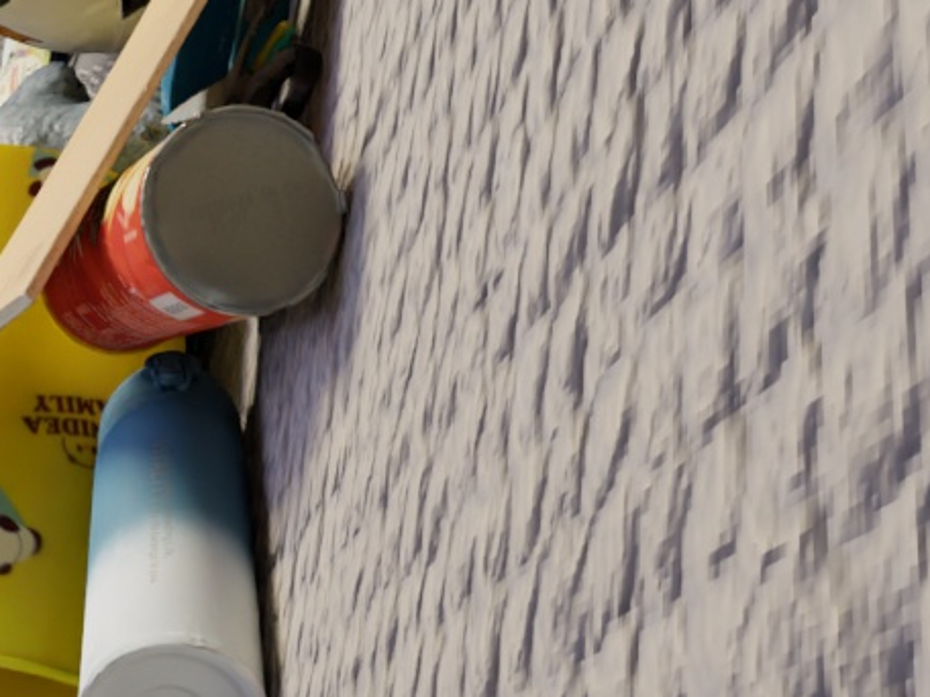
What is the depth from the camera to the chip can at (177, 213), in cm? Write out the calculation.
Opposite edges: (50, 311), (328, 165)
Actual size across the view ≈ 11.8 cm
Apparent size = √((328 − 50)² + (311 − 165)²) = 314 px
Focal length ≈ 1870 px
Depth = focal length × actual size / apparent size = 1870 × 11.8 / 314 = 70.3 cm
